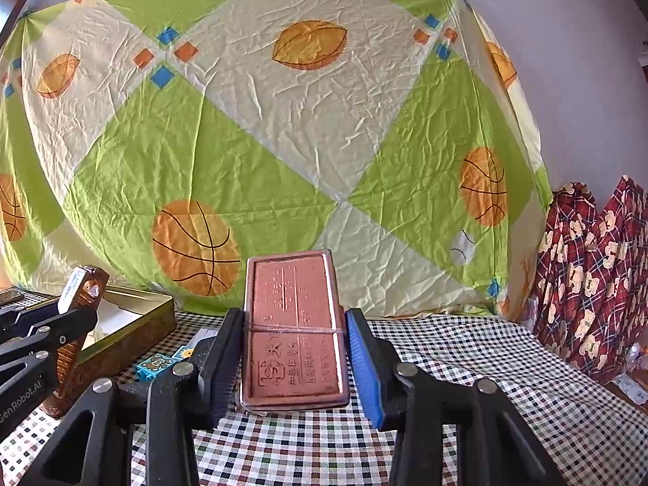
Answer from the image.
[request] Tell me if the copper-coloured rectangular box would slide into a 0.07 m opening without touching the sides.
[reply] yes
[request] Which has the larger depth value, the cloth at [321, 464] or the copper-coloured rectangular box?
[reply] the cloth
